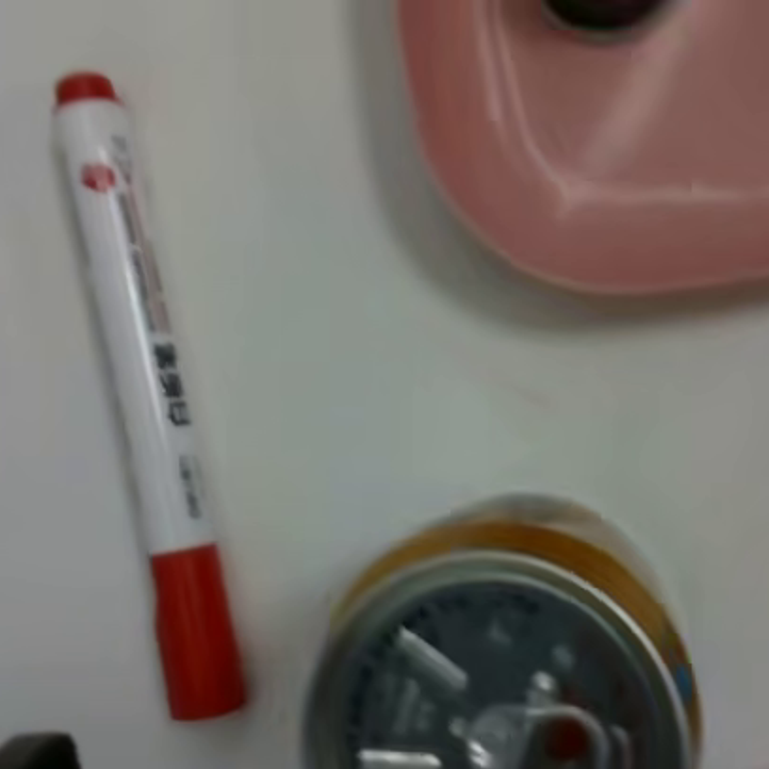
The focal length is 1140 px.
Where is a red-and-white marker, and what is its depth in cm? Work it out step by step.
Pixel: (200, 660)
Edges: (84, 73), (211, 717)
Apparent size = √((211 − 84)² + (717 − 73)²) = 656 px
Actual size ≈ 15.7 cm
Distance from the camera = focal length × actual size ÷ apparent size = 1140 × 15.7 ÷ 656 = 27.3 cm
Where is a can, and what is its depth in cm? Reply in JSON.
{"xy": [502, 720], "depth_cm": 18.7}
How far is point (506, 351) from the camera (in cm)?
27.2
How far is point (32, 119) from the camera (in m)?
0.30
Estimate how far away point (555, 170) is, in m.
0.27
